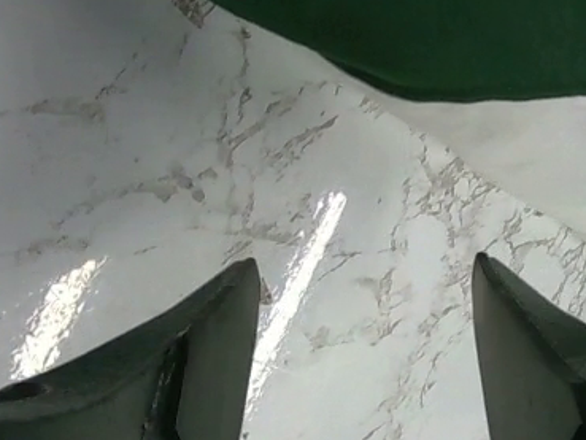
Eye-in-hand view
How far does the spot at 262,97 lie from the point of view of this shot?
17.3 centimeters
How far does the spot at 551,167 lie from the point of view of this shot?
24.3 centimeters
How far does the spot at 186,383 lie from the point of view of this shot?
9.4 centimeters
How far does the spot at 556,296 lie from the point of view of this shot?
27.4 centimeters
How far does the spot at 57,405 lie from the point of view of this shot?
6.9 centimeters
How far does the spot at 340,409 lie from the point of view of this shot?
22.7 centimeters
